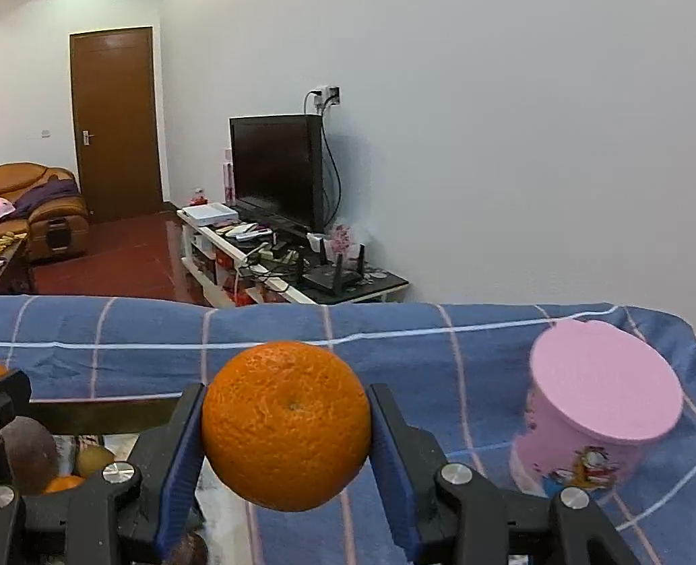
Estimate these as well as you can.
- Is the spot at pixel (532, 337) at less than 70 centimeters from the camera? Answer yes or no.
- Yes
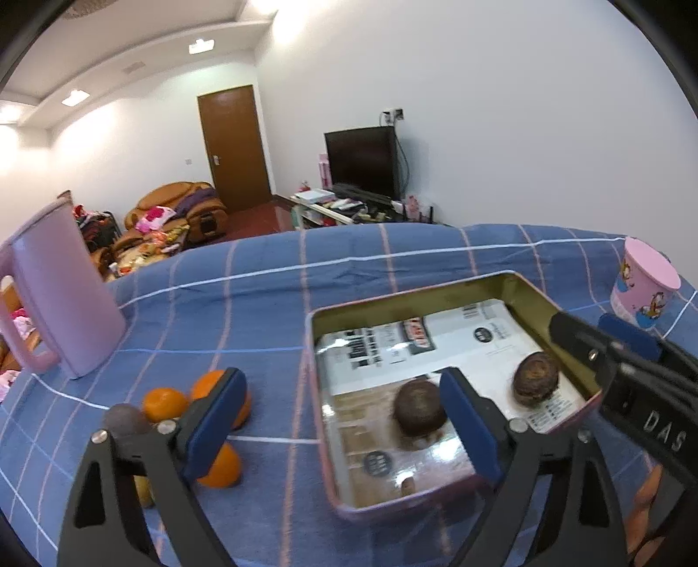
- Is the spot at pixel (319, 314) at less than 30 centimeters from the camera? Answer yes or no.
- Yes
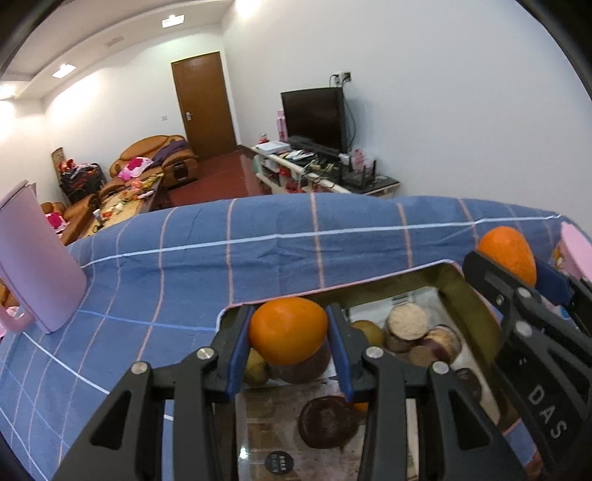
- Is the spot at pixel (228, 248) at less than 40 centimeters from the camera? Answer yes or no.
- Yes
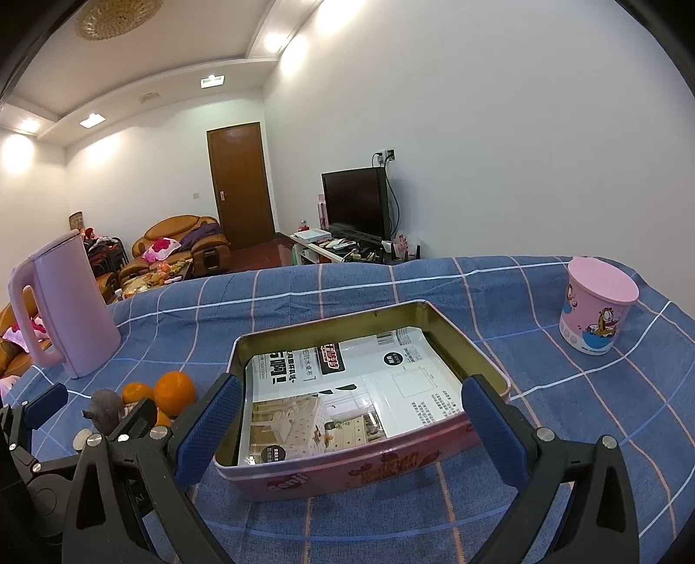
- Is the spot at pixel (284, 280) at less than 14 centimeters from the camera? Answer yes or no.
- No
